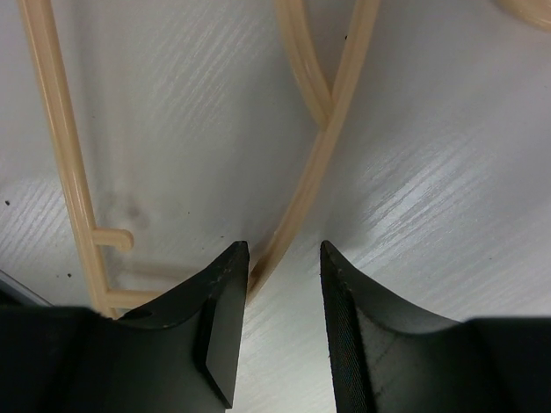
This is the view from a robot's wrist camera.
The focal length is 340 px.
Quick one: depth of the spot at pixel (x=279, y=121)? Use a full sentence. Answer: By my estimate, the spot at pixel (x=279, y=121) is 0.127 m from the camera.
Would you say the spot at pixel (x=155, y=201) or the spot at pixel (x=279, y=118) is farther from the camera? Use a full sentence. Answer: Out of the spot at pixel (x=155, y=201) and the spot at pixel (x=279, y=118), the one further from the camera is the spot at pixel (x=155, y=201).
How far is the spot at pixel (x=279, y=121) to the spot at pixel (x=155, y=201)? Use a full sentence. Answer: The spot at pixel (x=279, y=121) and the spot at pixel (x=155, y=201) sit about 0.064 m from each other.
